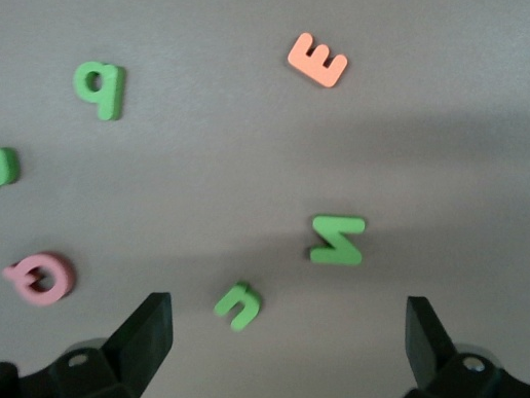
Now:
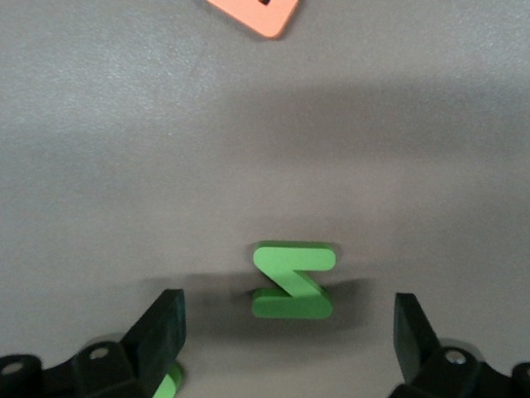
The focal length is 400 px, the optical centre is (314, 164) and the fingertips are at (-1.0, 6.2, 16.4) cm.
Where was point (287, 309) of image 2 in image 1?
[332, 256]
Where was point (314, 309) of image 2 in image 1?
[351, 257]
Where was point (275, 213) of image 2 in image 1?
[326, 196]
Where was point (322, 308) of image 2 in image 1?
[355, 257]
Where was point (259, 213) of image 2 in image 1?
[316, 195]
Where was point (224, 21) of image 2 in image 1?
[300, 75]
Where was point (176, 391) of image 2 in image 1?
[258, 311]
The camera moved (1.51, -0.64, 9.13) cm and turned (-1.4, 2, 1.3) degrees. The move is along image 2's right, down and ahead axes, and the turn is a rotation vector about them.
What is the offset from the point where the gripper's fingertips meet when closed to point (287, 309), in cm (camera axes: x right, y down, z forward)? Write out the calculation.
Same point in image 1: (332, 256)
Lens distortion: small
With the camera's turn undone = (332, 256) rotated by (1.4, -2, -1.3) degrees = (320, 245)
Shift in y = 245 - 309 = -64 px
Pixels from centre = 245 - 164 = 81 px
Depth = (focal length · move down - pixels from centre · move ahead) / shift = (400 · (-0.64) - 81 · 9.13) / (-64) = (-256 - 739.53) / (-64) = -995.53 / (-64) = 15.6 cm
Right of the camera = (x - centre x) · depth / focal length = (287 - 314) · 15.6 / 400 = -1.1 cm
Down from the camera = (y - centre y) · depth / focal length = (309 - 164) · 15.6 / 400 = 5.7 cm
Offset = (right, down, depth) - fingertips = (-1.1, 5.7, 15.6) - (-1.0, 6.2, 16.4) = (-0.1, -0.5, -0.8) cm
Between the fingers? yes
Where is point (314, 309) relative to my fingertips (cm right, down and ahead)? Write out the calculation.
Same point in image 1: (351, 257)
Lens distortion: small
With the camera's turn undone = (351, 257) rotated by (1.4, -2, -1.3) degrees = (339, 246)
Shift in y = 246 - 309 = -63 px
Pixels from centre = 246 - 164 = 82 px
Depth = (focal length · move down - pixels from centre · move ahead) / shift = (400 · (-0.64) - 82 · 9.13) / (-63) = (-256 - 748.66) / (-63) = -1004.66 / (-63) = 15.9 cm
Right of the camera = (x - centre x) · depth / focal length = (314 - 314) · 15.9 / 400 = 0.0 cm
Down from the camera = (y - centre y) · depth / focal length = (309 - 164) · 15.9 / 400 = 5.8 cm
Offset = (right, down, depth) - fingertips = (0.0, 5.8, 15.9) - (-1.0, 6.2, 16.4) = (1.0, -0.4, -0.5) cm
Between the fingers? yes
